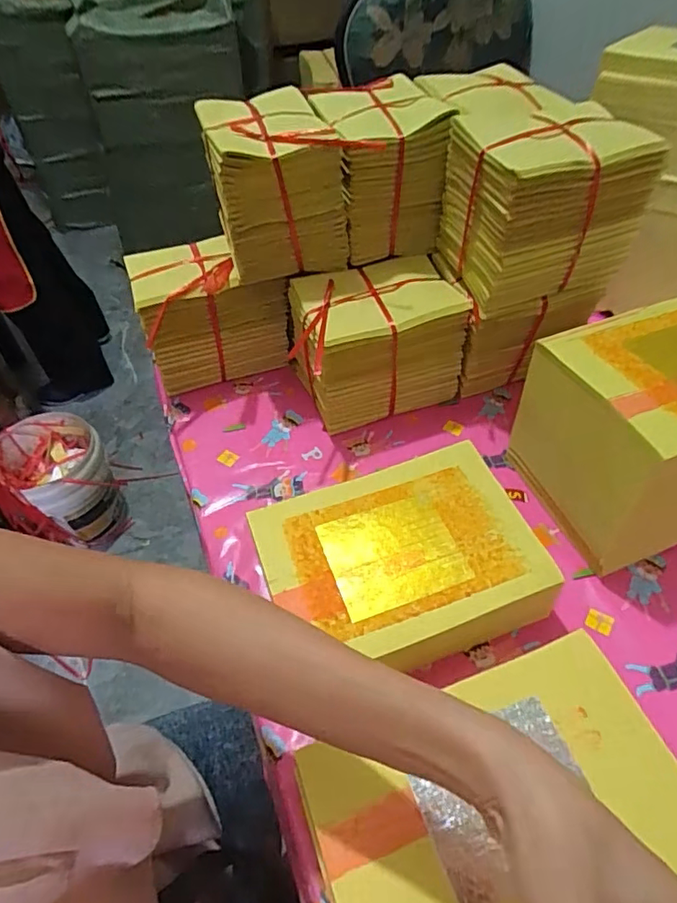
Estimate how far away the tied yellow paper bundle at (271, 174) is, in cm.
57.2
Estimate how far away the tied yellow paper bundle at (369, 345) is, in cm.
61.0
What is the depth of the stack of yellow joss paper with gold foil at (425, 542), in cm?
47.0
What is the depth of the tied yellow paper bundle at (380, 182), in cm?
59.9
